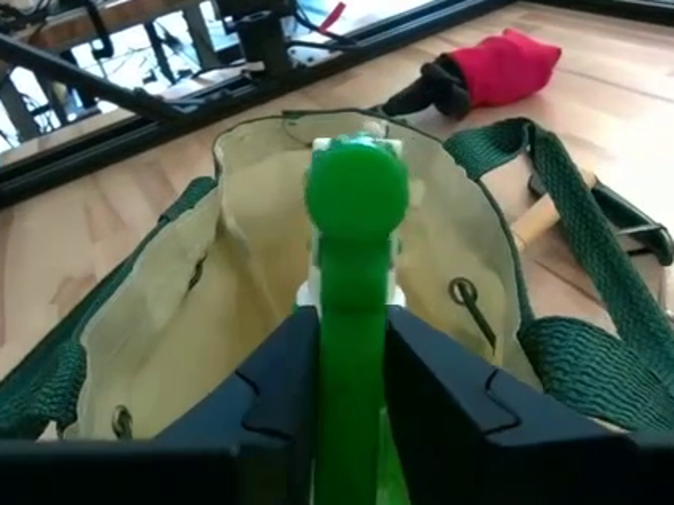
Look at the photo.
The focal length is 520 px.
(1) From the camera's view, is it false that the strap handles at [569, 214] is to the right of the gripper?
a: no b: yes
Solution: a
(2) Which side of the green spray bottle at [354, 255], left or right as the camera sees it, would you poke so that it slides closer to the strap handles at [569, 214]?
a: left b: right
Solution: a
